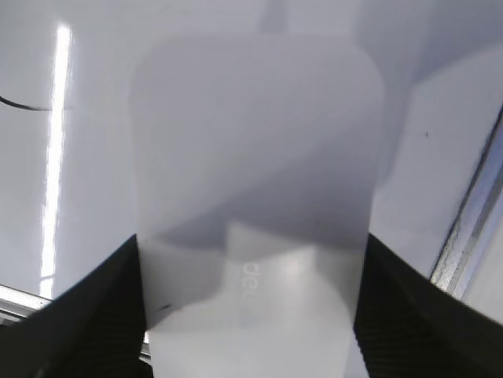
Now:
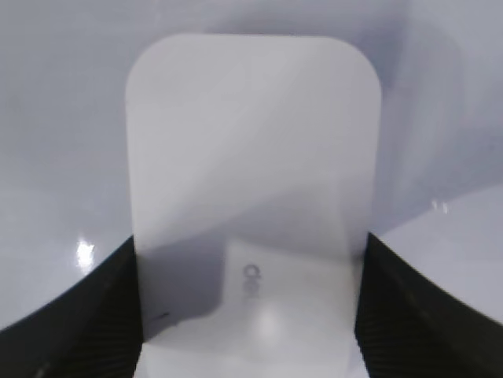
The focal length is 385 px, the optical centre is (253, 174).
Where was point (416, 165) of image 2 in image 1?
out of view
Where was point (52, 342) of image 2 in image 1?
on the gripper
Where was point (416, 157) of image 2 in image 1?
out of view
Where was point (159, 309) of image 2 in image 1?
moved
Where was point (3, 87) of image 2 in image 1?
out of view
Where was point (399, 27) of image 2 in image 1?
out of view
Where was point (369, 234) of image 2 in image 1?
on the gripper
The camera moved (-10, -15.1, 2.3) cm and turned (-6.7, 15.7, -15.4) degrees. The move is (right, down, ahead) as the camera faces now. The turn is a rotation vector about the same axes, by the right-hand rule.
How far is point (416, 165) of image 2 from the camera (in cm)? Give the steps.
Same point in image 1: out of view, so can't triangulate
Depth ≈ 13.0 cm
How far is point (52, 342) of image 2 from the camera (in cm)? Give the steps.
Same point in image 1: it moves with the camera, so can't triangulate
Depth ≈ 6.6 cm
